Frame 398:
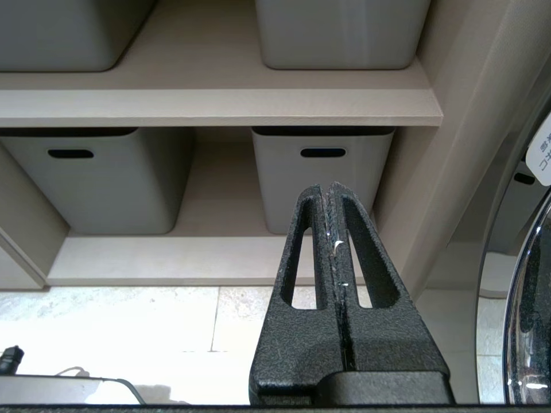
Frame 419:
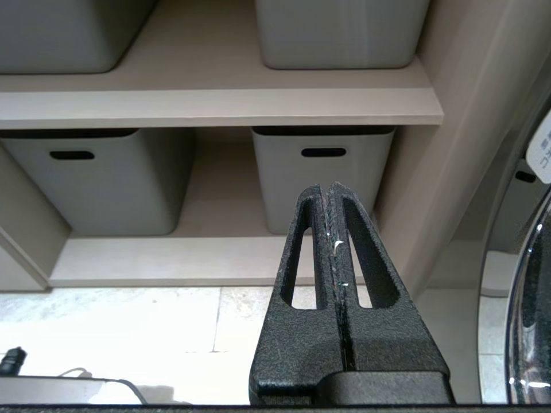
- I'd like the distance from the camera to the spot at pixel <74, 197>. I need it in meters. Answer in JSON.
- {"value_m": 0.748}
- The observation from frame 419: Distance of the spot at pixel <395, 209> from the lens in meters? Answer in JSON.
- {"value_m": 0.699}
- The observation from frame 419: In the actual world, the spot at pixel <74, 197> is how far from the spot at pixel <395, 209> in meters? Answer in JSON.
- {"value_m": 0.629}
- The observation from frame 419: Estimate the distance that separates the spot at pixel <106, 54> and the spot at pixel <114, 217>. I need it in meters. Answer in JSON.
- {"value_m": 0.363}
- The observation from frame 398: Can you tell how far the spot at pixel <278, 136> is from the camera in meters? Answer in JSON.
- {"value_m": 0.619}
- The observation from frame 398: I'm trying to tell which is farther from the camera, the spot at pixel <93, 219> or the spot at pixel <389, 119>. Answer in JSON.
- {"value": "spot at pixel <93, 219>"}
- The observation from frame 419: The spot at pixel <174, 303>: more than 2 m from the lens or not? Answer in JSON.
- {"value": false}
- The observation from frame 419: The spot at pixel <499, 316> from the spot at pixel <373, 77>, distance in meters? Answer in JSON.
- {"value_m": 0.359}
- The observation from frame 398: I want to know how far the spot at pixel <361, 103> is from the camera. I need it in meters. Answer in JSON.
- {"value_m": 0.499}
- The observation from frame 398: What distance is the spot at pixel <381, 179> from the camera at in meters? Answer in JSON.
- {"value_m": 0.773}
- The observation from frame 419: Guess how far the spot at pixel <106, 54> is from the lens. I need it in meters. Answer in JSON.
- {"value_m": 0.543}
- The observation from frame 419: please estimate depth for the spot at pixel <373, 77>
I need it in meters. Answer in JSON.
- {"value_m": 0.533}
